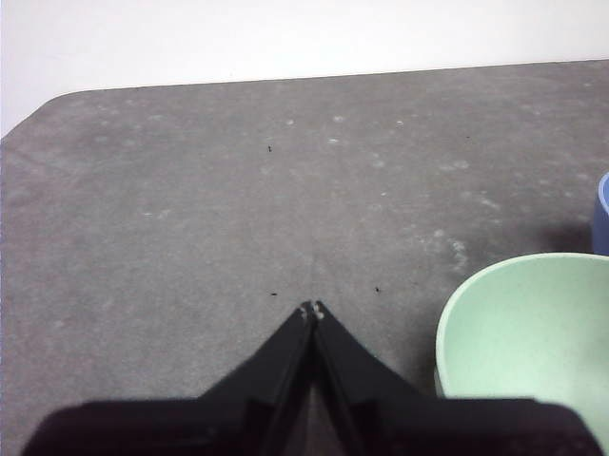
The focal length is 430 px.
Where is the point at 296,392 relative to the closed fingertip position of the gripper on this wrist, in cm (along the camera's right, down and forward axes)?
(-0.3, 1.0, -3.5)

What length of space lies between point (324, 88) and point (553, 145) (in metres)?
0.357

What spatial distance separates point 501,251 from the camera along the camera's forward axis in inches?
13.42

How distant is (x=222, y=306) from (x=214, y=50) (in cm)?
56.5

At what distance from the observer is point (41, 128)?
605 millimetres

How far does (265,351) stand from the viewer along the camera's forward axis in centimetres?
9.7

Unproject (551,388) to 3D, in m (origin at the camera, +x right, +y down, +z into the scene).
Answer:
(0.122, 0.082, 0.221)

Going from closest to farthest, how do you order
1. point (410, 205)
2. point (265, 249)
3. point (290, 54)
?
point (265, 249) < point (410, 205) < point (290, 54)

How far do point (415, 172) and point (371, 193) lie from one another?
0.064 metres

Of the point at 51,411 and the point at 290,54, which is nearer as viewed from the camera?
the point at 51,411

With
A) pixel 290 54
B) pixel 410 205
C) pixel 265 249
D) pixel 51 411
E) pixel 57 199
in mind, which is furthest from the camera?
pixel 290 54

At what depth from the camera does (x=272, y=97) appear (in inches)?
26.77

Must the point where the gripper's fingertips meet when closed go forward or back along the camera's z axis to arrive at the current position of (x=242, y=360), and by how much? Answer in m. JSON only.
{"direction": "forward", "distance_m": 0.130}

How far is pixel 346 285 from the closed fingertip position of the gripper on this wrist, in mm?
185

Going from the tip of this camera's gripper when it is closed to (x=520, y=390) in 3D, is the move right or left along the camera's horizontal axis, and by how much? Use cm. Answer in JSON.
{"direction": "right", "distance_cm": 10.5}

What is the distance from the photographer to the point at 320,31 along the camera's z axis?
730mm

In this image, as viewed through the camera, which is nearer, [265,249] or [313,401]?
[313,401]

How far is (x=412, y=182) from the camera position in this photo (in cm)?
43.7

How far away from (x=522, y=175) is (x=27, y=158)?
0.563 metres

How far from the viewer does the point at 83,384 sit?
254 millimetres

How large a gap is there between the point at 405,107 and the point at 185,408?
61.5 cm

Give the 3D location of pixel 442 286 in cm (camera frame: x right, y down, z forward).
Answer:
(9.4, 4.2, 31.0)

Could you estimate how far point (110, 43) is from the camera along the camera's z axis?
0.706 meters

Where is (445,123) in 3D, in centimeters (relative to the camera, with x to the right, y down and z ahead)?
(17.5, -13.8, 56.5)

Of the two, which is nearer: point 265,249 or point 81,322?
point 81,322

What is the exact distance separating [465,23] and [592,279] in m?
0.661

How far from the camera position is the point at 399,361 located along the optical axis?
258 mm
